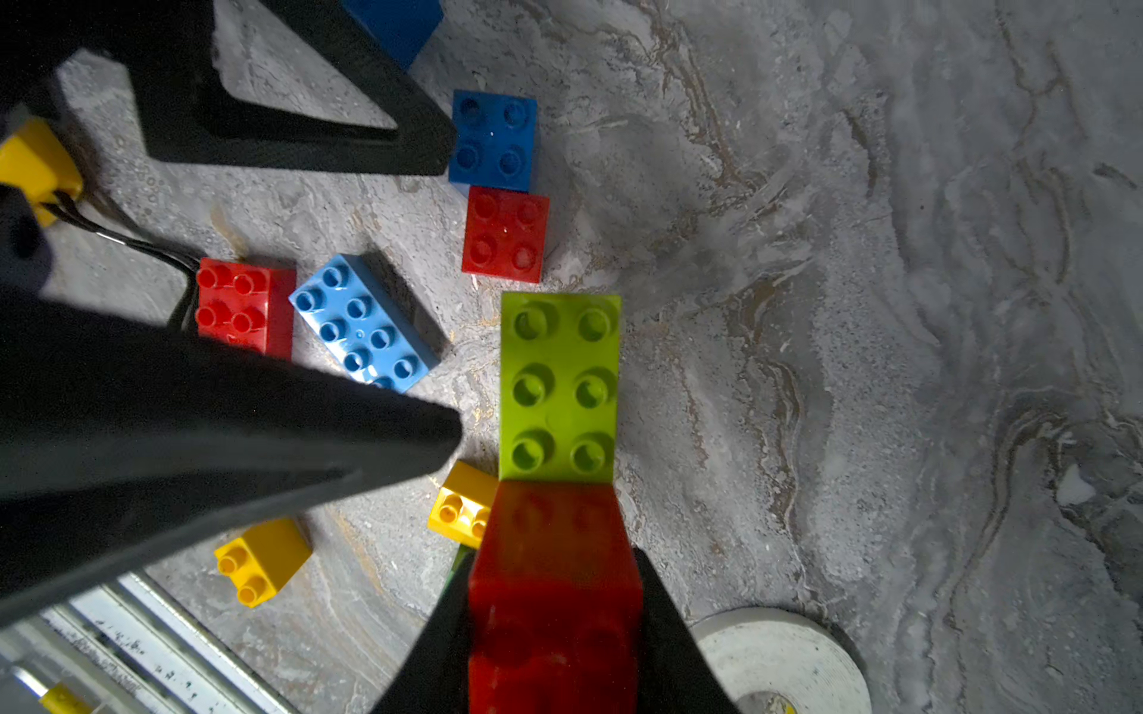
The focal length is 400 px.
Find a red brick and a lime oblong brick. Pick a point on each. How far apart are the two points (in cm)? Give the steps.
Red brick: pixel (554, 574), depth ~ 7.5 cm
Lime oblong brick: pixel (560, 385), depth ~ 10.8 cm
Gap in the image plane ~ 3.0 cm
Depth gap = 10.8 - 7.5 = 3.3 cm
Distance = sqrt(gap in the image plane**2 + depth gap**2) = sqrt(3.0**2 + 3.3**2) = 4.5 cm
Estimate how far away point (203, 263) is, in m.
0.169
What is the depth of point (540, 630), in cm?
7.3
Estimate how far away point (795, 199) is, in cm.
18.0
